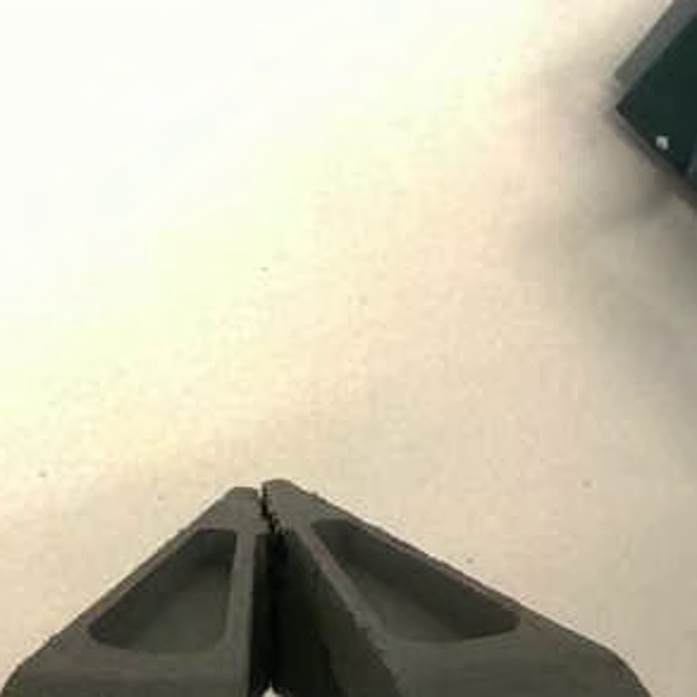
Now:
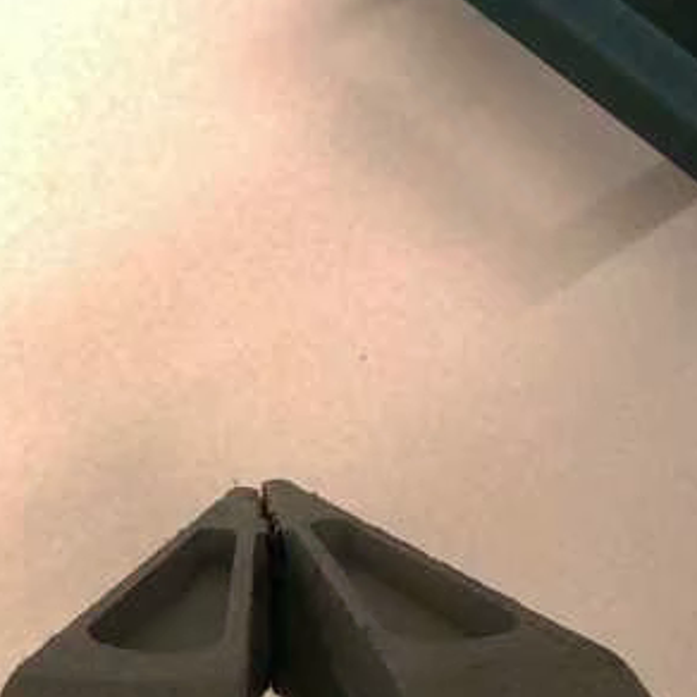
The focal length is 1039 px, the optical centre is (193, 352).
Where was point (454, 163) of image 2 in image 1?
[681, 348]
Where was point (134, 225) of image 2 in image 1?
[423, 344]
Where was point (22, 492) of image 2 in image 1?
hidden
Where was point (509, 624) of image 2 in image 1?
on the gripper
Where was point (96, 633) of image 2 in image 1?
on the gripper
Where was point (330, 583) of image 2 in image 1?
on the gripper
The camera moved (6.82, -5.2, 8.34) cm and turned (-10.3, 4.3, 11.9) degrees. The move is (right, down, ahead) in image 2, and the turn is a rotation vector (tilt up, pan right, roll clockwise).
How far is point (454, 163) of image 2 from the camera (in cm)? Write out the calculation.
Match in image 1: (681, 348)
Lens distortion: small
Without the rotation = (681, 348) rotated by (10.3, -4.3, -11.9) degrees = (570, 70)
Disparity in x = 570 − 454 = 116 px
Pixels from centre = 570 − 193 = 377 px
Depth = (focal length × move right − pixels from centre × move ahead) / disparity = (1039 × 6.82 − 377 × 8.34) / 116 = (7085.98 − 3144.18) / 116 = 3941.8 / 116 = 34.0 cm
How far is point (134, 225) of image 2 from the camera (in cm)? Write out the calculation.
Match in image 1: (423, 344)
Lens distortion: small
Without the rotation = (423, 344) rotated by (10.3, -4.3, -11.9) degrees = (321, 118)
Disparity in x = 321 − 134 = 187 px
Pixels from centre = 321 − 193 = 128 px
Depth = (focal length × move right − pixels from centre × move ahead) / disparity = (1039 × 6.82 − 128 × 8.34) / 187 = (7085.98 − 1067.52) / 187 = 6018.46 / 187 = 32.2 cm
